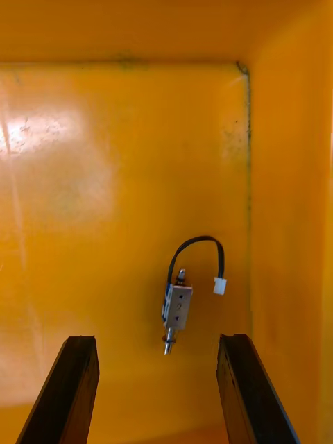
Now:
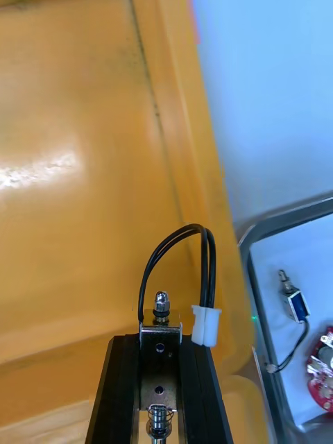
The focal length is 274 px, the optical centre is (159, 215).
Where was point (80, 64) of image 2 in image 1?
[179, 139]
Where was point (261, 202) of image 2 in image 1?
out of view
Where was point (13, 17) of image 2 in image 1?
[116, 75]
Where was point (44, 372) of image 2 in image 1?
out of view
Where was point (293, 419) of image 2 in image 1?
out of view
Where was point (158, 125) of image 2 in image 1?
[248, 220]
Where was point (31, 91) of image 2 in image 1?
[117, 160]
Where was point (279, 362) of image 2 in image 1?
out of view
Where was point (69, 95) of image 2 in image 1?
[159, 172]
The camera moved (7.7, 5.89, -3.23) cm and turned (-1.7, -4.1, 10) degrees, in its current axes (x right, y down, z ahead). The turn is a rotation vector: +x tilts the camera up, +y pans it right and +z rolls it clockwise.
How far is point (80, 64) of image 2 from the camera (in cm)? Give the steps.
In image 1: (179, 139)
Lens distortion: small
With the camera's turn undone = (179, 139) rotated by (1.7, 4.1, -10) degrees = (185, 126)
Parallax in x = 185 − 80 = 105 px
Pixels from centre = 185 − 159 = 26 px
Depth = (focal length × move right − pixels from centre × move ahead) ÷ parallax = (274 × 7.7 − 26 × (-3.23)) ÷ 105 = (2109.8 − (-83.98)) ÷ 105 = 2193.78 ÷ 105 = 20.9 cm
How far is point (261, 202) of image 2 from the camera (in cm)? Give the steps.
In image 1: out of view, so can't triangulate
Depth ≈ 24.6 cm
